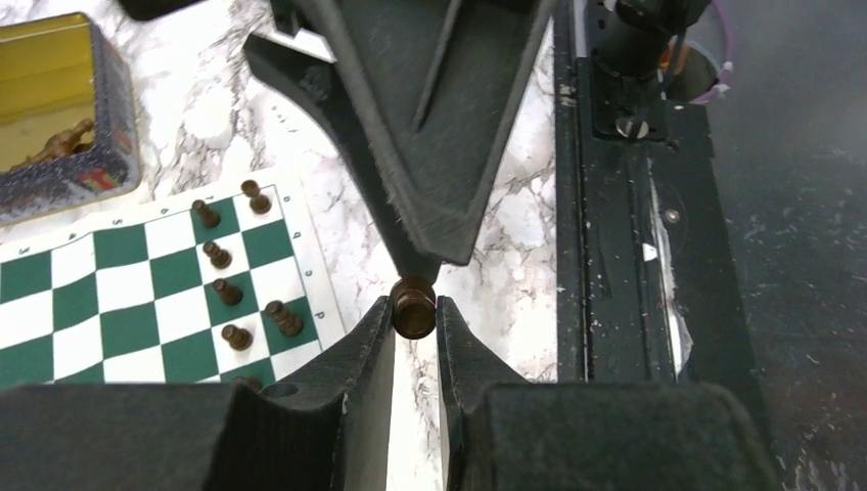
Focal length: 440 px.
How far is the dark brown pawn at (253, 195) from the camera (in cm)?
38.2
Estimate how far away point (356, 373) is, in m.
0.08
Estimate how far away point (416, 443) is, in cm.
30.3
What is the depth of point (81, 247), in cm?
35.7
